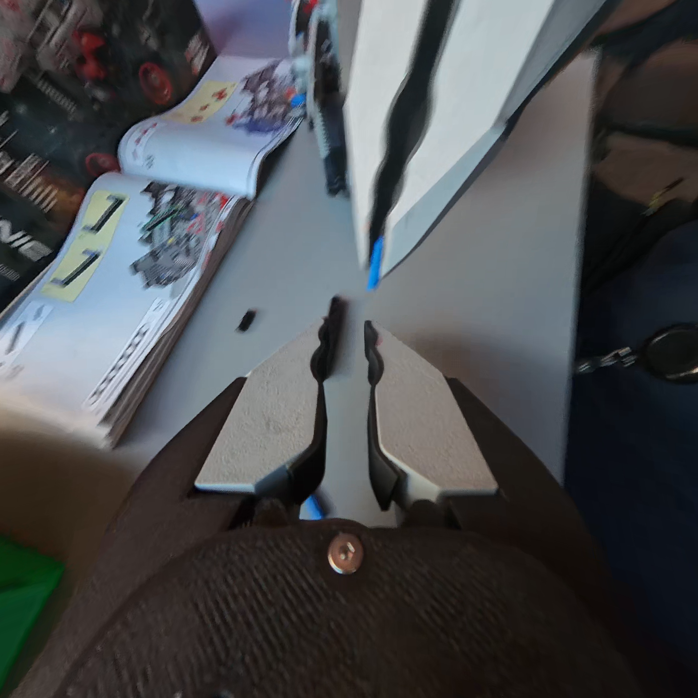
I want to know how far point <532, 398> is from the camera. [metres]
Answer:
Its depth is about 0.161 metres.
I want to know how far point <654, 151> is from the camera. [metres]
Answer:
Its depth is about 1.107 metres.
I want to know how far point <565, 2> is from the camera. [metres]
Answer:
Its depth is about 0.074 metres.
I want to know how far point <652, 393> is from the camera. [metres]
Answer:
Its depth is about 0.165 metres.
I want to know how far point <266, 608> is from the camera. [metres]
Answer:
Its depth is about 0.044 metres.
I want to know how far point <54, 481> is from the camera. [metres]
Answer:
Its depth is about 0.166 metres.
